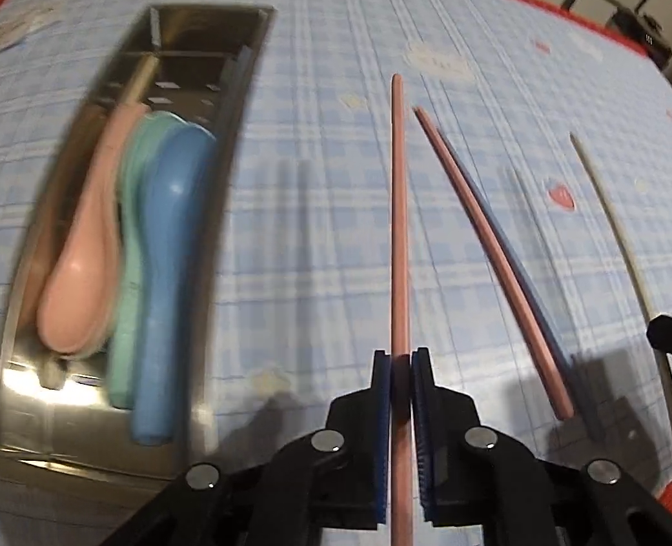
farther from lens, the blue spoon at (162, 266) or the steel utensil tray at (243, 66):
The steel utensil tray
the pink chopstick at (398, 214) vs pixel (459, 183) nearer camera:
The pink chopstick at (398, 214)
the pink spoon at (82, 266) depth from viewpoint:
151 millimeters
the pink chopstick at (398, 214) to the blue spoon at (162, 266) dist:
100 millimeters
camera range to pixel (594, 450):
177 millimeters
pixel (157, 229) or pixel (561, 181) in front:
Pixel (157, 229)
